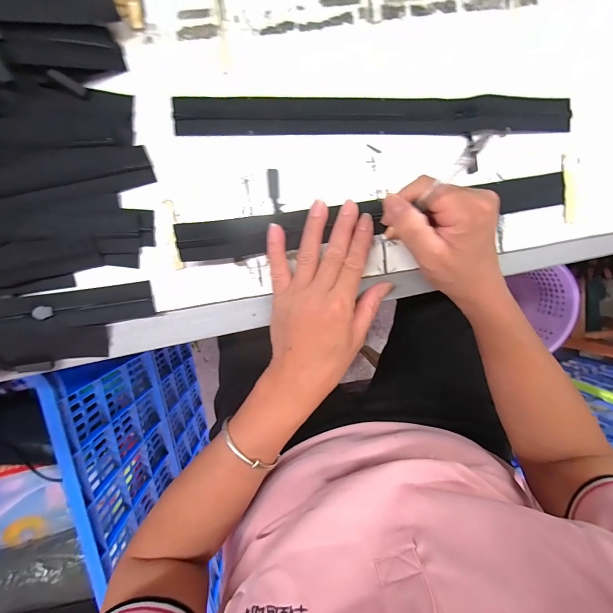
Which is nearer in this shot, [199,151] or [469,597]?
[469,597]

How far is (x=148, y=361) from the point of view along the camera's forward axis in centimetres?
73.6

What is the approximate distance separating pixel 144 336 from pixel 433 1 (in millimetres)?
389

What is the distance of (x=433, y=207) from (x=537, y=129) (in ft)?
0.529

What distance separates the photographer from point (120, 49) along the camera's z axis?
270 mm

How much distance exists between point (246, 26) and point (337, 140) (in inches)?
4.59

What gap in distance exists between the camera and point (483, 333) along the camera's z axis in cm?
29.1

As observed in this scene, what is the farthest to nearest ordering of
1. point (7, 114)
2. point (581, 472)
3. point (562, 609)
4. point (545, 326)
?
1. point (545, 326)
2. point (581, 472)
3. point (7, 114)
4. point (562, 609)

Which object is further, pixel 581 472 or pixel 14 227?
pixel 581 472

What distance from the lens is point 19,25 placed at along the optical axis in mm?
234

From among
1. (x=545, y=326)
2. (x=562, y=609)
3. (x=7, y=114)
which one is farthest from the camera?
(x=545, y=326)

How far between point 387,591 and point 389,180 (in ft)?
1.005

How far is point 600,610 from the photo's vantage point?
6.29 inches

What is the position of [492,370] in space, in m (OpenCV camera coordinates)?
(0.180, 0.062, 0.309)

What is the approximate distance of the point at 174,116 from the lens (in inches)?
10.97

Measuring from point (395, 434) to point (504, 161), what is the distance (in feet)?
0.944

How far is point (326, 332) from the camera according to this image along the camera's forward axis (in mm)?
261

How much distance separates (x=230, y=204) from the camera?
289 millimetres

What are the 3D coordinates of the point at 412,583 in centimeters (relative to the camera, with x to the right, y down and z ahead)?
(6.5, 17.0, 19.7)

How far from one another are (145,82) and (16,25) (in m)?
0.080

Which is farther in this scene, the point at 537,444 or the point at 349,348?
the point at 537,444

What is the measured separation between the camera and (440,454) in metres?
0.313

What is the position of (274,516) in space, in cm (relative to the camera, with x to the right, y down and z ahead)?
(-2.9, 19.5, 30.2)
